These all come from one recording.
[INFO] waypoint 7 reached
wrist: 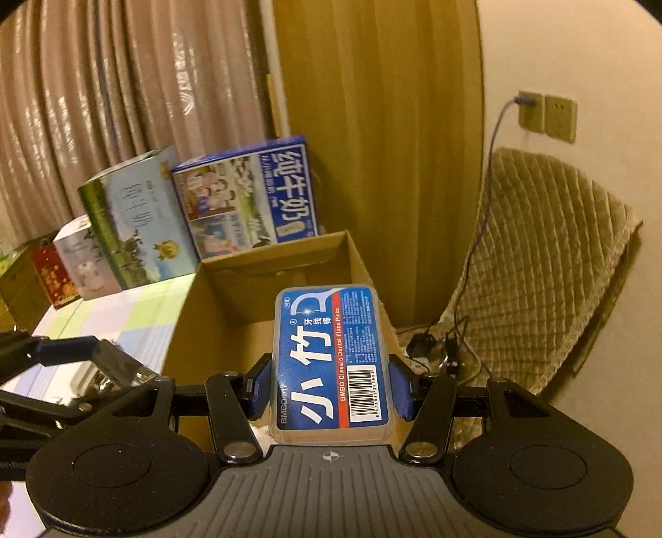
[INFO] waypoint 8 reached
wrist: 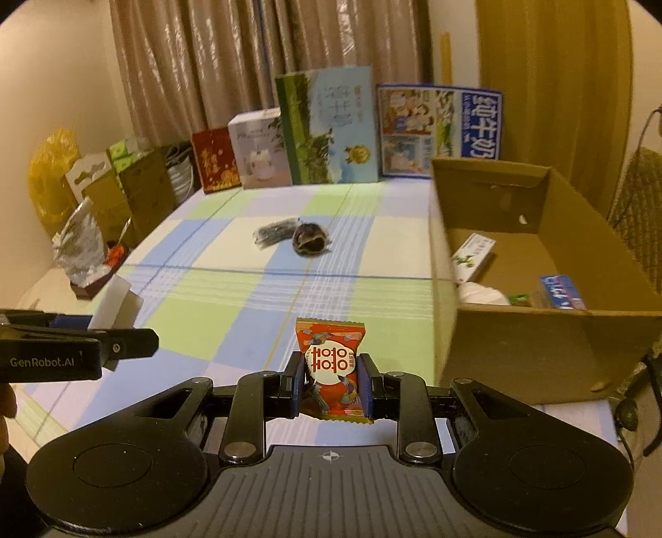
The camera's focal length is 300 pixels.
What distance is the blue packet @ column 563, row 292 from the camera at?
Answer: 12.0 inches
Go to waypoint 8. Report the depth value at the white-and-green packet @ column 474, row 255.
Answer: 15.4 inches
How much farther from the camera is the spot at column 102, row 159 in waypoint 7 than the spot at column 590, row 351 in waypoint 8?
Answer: 38.5 inches
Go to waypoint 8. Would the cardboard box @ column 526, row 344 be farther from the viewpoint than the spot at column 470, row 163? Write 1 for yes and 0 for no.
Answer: 0
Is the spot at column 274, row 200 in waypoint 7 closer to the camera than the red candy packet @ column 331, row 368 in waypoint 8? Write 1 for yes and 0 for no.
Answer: 0
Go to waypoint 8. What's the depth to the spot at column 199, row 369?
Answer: 13.1 inches
